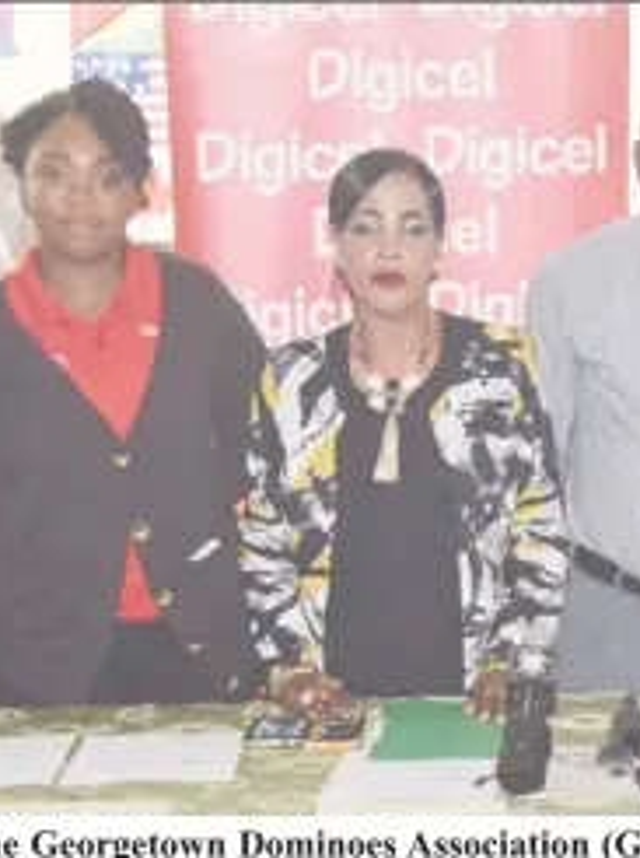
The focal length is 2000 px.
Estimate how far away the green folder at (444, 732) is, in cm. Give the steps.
Opposite edges: (378, 729), (502, 728)
Actual size across the view ≈ 18.8 cm
Size in the image = √((502 − 378)² + (729 − 728)²) = 124 px
Depth = focal length × actual size ÷ size in the image = 2000 × 18.8 ÷ 124 = 303.2 cm
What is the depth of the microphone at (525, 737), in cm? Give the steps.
Opposite edges: (537, 677), (517, 796)
Actual size across the view ≈ 17.0 cm
Size in the image = √((537 − 517)² + (796 − 677)²) = 121 px
Depth = focal length × actual size ÷ size in the image = 2000 × 17.0 ÷ 121 = 281.0 cm
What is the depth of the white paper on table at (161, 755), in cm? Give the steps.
Opposite edges: (69, 758), (240, 755)
Actual size across the view ≈ 25.1 cm
Size in the image = √((240 − 69)² + (758 − 755)²) = 171 px
Depth = focal length × actual size ÷ size in the image = 2000 × 25.1 ÷ 171 = 293.6 cm
